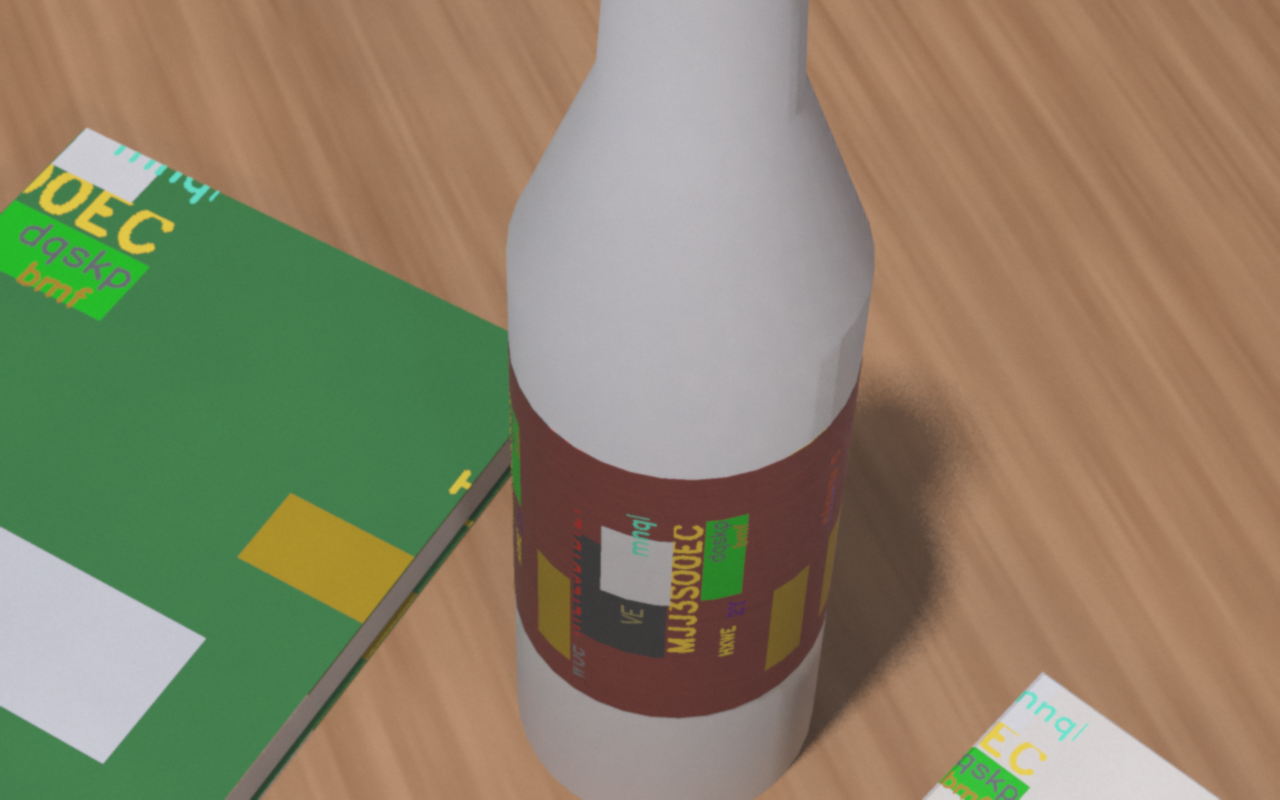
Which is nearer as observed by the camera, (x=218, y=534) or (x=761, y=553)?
(x=761, y=553)

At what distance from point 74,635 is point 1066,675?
20.1 centimetres

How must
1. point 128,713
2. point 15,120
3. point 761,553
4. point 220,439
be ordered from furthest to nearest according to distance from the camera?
point 15,120 → point 220,439 → point 128,713 → point 761,553

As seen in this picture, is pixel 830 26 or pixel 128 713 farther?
pixel 830 26

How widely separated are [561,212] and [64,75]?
0.883ft

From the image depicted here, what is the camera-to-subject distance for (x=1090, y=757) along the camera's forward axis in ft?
1.539

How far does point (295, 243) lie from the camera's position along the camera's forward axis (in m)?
0.601

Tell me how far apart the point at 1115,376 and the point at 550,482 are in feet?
0.620

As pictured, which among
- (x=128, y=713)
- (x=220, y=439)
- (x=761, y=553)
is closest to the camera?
(x=761, y=553)

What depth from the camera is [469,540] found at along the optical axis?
1.875 ft

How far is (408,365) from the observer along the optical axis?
58.1cm

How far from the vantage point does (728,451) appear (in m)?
0.435

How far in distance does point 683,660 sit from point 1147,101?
0.778 ft

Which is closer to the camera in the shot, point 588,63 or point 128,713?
point 128,713

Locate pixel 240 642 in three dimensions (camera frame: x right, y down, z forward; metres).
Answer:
(-0.079, 0.048, 0.538)

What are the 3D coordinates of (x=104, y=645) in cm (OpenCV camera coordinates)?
(-10.6, 4.9, 53.6)

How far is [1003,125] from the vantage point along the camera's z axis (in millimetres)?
648

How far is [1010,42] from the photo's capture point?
66.6cm

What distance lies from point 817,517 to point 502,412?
0.122 m

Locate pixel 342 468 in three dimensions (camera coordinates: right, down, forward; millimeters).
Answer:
(-62, 14, 564)

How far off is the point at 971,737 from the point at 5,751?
7.49 inches

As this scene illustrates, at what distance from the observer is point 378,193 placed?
631 mm

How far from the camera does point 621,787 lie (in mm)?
523
